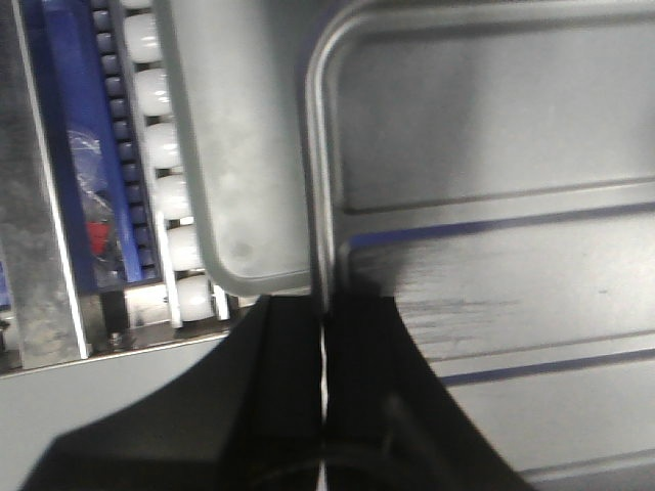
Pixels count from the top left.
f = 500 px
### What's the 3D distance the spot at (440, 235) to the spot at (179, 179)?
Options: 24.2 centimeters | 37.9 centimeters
24.2 centimeters

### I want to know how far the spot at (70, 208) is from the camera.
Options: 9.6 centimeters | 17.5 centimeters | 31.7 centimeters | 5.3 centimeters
31.7 centimeters

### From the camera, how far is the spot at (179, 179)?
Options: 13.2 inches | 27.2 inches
13.2 inches

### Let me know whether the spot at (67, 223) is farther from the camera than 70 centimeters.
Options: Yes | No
No

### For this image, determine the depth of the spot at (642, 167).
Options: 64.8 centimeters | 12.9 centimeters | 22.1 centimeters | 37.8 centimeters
12.9 centimeters

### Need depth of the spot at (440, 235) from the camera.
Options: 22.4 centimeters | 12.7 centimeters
12.7 centimeters

